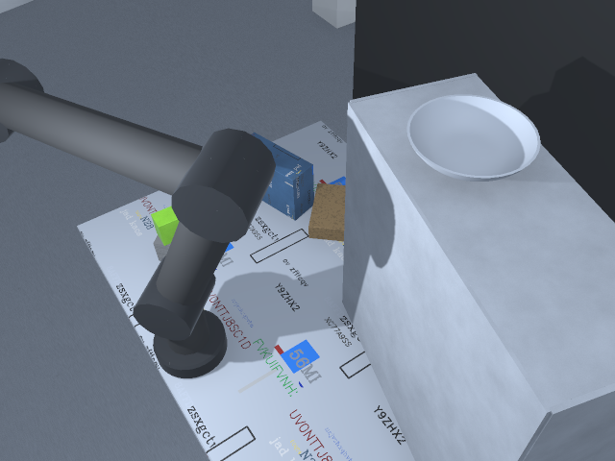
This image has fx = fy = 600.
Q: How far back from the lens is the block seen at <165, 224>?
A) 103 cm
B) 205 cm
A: A
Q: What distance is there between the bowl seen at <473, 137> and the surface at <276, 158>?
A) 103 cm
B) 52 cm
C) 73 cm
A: B
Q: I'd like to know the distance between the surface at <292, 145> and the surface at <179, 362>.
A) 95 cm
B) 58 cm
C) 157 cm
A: B
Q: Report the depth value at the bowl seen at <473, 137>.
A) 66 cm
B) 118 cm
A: A
